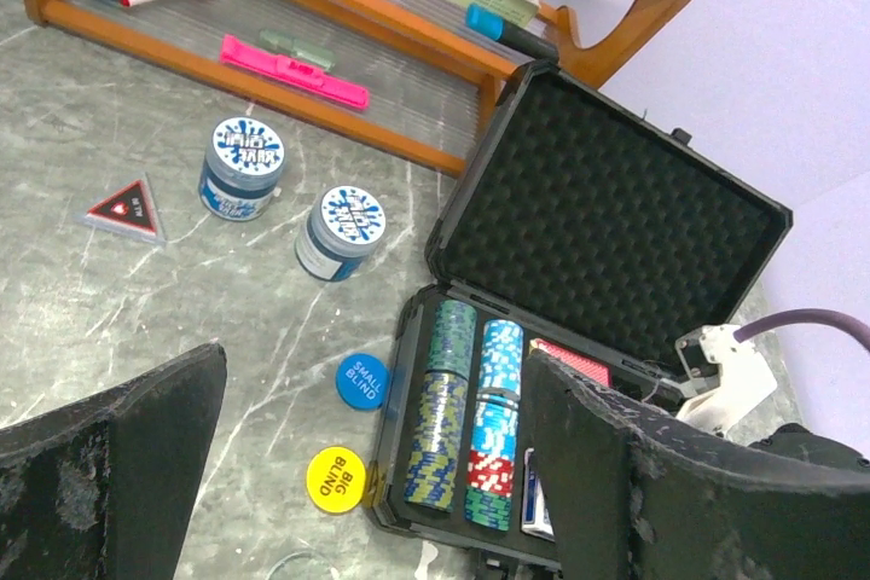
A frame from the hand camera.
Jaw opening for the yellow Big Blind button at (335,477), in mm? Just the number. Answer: 48
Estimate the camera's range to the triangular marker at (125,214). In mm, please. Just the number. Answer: 425
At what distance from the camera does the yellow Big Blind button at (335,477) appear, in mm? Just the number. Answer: 416
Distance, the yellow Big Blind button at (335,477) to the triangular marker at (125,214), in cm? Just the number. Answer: 27.4
